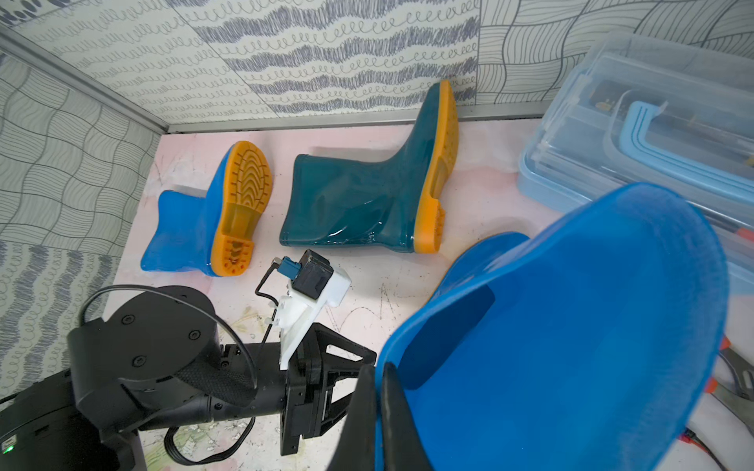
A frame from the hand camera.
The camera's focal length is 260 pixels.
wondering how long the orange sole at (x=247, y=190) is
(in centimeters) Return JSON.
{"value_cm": 22.8}
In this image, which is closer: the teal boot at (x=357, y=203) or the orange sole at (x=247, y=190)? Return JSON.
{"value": "teal boot"}
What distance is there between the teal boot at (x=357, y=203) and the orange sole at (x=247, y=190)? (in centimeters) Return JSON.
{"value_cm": 22.1}
